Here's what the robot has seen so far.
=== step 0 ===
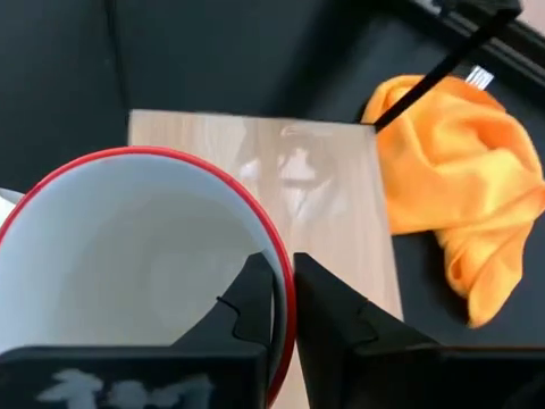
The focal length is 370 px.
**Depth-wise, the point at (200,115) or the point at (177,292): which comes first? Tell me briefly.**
Going with the point at (177,292).

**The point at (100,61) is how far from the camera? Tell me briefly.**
31.6 cm from the camera.

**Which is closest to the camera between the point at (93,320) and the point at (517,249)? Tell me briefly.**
The point at (93,320), by the look of it.

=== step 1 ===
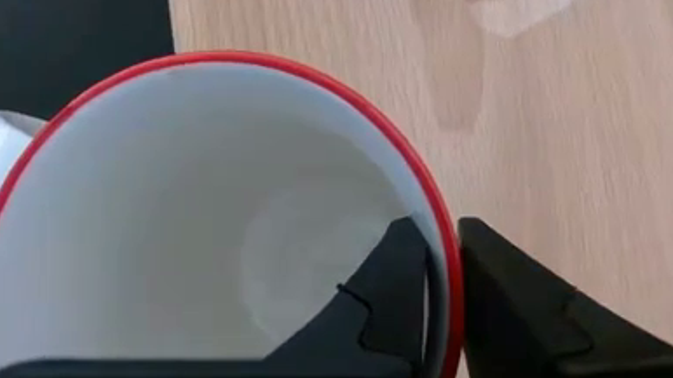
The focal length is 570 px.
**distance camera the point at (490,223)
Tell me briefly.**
Looks like 19.7 cm.

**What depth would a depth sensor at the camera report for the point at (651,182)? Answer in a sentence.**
It's roughly 19.3 cm from the lens.

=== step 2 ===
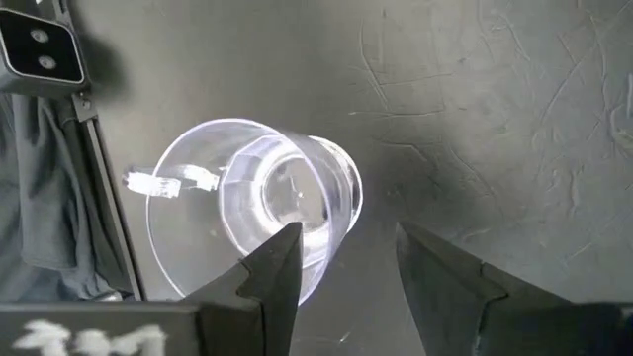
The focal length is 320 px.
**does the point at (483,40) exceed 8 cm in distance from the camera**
yes

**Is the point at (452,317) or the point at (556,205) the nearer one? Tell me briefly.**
Closer: the point at (452,317)

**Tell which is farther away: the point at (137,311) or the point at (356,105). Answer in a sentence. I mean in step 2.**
The point at (356,105) is the more distant one.

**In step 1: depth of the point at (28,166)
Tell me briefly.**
Depth: 10.6 cm.

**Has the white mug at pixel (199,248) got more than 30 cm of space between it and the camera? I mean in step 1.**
no

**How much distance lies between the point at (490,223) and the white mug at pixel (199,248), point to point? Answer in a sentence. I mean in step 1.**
I'd say 10.6 cm.

